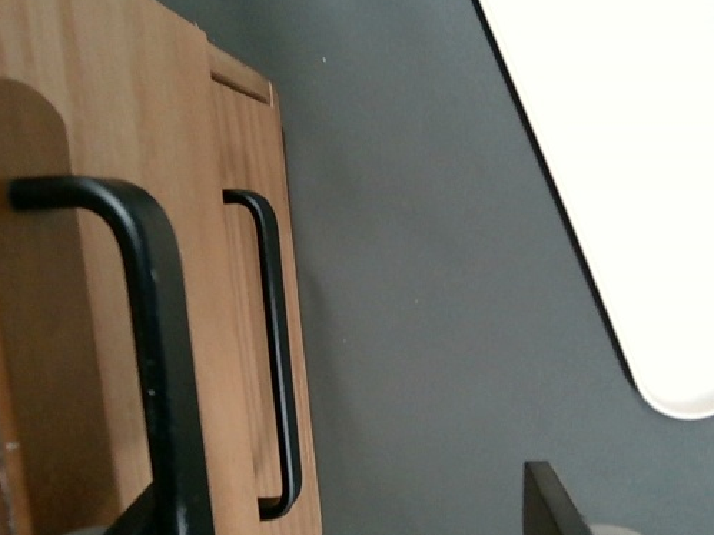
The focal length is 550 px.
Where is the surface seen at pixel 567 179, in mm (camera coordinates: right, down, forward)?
(137, -57, 352)

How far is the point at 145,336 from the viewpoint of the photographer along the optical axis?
123 millimetres

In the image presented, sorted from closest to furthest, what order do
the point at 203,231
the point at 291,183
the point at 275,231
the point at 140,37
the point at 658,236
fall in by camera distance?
the point at 140,37 → the point at 203,231 → the point at 275,231 → the point at 658,236 → the point at 291,183

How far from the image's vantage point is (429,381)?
38.8 cm

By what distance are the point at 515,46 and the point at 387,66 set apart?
3.30 inches

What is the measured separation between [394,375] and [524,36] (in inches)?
9.56

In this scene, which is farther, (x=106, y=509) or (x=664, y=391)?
(x=664, y=391)

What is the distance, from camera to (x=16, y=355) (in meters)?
0.133

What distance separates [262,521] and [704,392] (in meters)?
0.292

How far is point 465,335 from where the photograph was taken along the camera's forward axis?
378 millimetres

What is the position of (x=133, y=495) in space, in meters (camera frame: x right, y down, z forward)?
(-0.067, 0.069, 0.167)

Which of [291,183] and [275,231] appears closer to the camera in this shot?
[275,231]

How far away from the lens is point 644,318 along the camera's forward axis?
1.155 ft

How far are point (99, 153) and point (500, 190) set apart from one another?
0.844ft

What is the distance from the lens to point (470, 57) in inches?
14.00

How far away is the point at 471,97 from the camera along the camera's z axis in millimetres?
359

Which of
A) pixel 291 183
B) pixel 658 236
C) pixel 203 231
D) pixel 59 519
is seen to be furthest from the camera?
pixel 291 183

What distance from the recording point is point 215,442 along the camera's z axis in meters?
0.228

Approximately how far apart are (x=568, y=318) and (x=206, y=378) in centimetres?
24.5

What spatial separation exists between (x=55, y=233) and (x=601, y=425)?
1.148ft

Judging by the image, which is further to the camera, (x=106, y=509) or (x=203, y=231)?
(x=203, y=231)

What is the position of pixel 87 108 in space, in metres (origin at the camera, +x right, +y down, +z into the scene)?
(-0.080, -0.047, 0.169)

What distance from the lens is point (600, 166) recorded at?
0.348 meters
